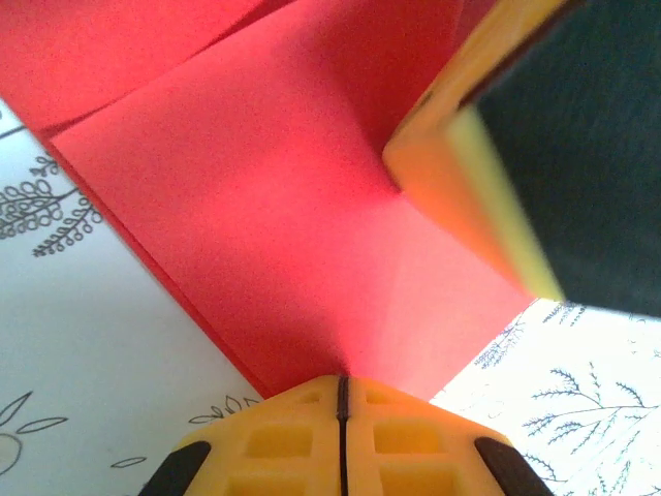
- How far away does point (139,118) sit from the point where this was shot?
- About 6.5cm.
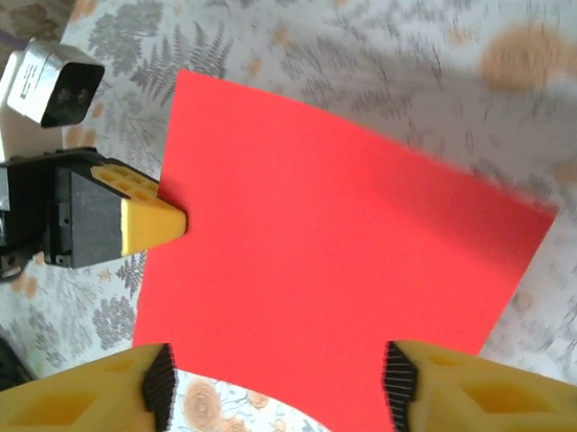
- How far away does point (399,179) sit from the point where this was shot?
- About 20.3cm.
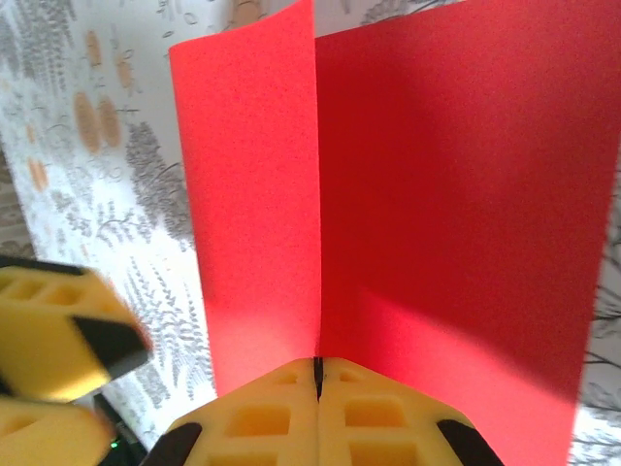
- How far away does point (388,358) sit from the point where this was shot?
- About 11.5cm.
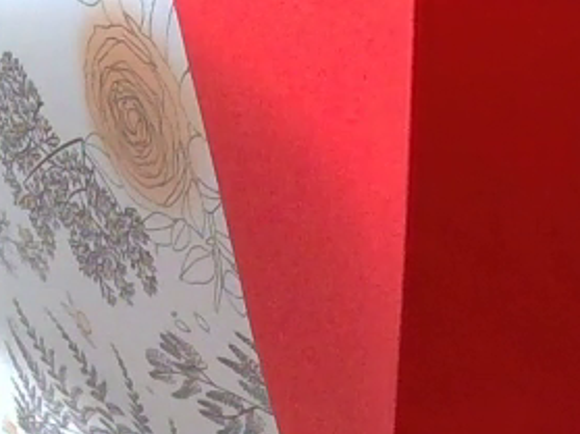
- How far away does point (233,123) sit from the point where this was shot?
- About 14.4cm.
